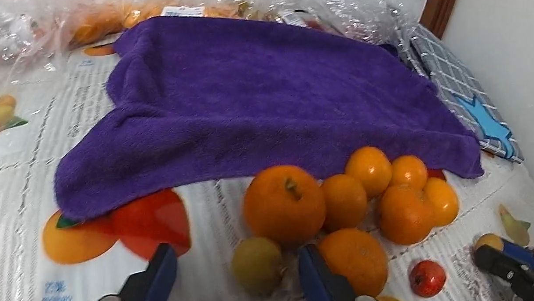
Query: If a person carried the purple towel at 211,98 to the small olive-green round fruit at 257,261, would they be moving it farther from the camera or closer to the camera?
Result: Closer
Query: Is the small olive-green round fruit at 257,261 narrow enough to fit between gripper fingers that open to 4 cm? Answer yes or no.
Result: Yes
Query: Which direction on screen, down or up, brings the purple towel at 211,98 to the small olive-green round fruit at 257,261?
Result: Down
